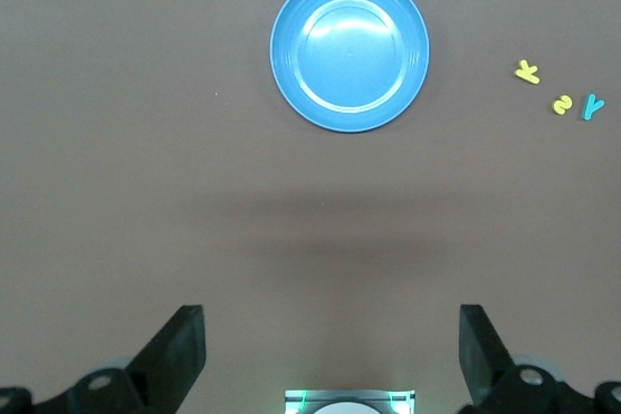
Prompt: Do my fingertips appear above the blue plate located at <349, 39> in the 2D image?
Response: no

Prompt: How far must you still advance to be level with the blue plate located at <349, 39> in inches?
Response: roughly 15.9 inches

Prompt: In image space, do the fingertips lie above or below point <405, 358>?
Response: above

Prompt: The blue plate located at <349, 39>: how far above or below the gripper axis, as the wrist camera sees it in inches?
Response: 6.7 inches up

